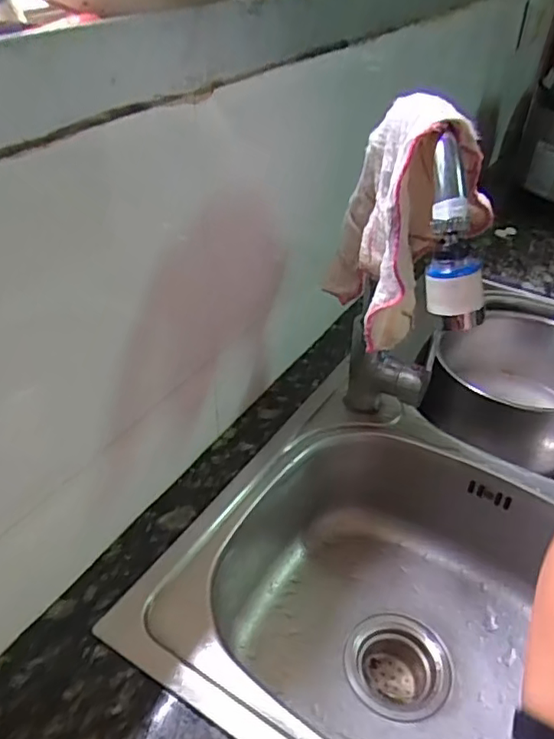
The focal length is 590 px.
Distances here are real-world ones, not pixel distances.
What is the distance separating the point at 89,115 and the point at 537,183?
1003 mm

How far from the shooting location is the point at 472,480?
2.127ft

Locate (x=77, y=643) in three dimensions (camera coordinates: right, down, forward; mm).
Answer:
(-161, 222, 480)

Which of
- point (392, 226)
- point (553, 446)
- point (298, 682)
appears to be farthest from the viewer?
point (553, 446)

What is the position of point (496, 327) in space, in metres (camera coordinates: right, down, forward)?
(0.331, -0.063, 0.892)

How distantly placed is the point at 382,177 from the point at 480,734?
525 millimetres

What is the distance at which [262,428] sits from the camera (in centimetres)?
68.7

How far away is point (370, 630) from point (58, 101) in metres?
0.58

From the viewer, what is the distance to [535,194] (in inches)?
45.29

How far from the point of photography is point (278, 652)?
2.026 feet

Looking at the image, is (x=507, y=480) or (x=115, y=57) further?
(x=507, y=480)

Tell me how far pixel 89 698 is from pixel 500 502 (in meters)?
0.44

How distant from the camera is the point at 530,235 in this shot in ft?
3.65

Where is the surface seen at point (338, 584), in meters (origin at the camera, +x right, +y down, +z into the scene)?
(0.071, 0.249, 0.686)

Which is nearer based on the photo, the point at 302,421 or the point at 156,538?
the point at 156,538

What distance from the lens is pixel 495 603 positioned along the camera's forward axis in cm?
66.2

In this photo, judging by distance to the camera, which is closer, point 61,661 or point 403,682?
point 61,661

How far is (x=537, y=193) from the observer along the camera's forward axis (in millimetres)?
1150

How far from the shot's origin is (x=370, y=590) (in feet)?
2.24

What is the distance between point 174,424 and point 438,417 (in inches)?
14.61

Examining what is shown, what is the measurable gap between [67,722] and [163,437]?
0.30 meters

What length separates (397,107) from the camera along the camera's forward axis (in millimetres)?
472

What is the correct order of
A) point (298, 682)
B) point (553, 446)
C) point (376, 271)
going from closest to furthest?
point (376, 271) < point (298, 682) < point (553, 446)
